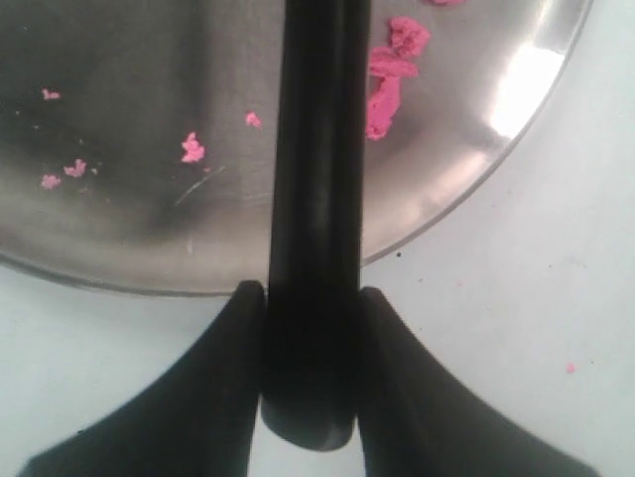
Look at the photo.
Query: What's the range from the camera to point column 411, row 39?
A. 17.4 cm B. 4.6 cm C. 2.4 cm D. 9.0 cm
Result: A
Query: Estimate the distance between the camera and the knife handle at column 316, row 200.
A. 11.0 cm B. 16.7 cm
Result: A
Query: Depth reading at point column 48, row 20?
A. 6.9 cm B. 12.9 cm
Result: B
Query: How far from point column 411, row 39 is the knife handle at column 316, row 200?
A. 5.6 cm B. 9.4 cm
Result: B
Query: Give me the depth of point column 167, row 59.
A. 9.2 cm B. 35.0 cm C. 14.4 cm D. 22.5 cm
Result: C
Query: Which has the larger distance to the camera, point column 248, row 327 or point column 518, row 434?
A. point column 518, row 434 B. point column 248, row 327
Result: B
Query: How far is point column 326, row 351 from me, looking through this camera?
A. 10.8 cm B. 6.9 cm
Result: A
